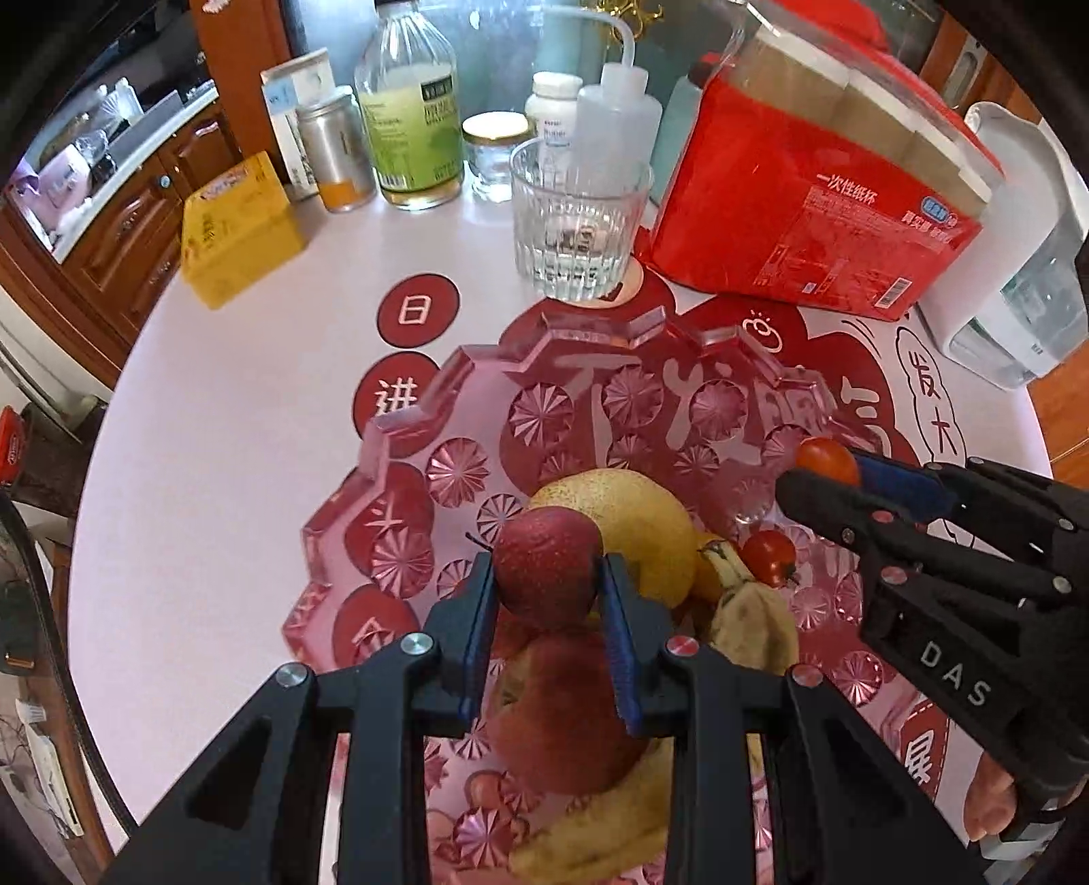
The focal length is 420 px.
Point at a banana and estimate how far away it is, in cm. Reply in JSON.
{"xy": [614, 815], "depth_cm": 9.5}
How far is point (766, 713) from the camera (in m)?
0.06
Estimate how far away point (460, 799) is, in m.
0.12
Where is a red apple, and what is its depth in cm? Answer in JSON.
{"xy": [546, 554], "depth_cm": 10.6}
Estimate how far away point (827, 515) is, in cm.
10.5
